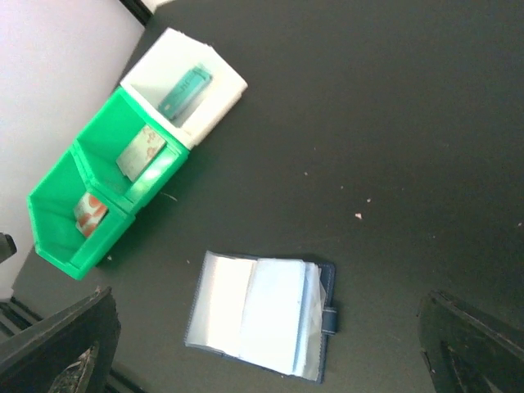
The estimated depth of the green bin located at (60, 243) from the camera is 0.467 m.
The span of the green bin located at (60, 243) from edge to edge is 0.119 m.
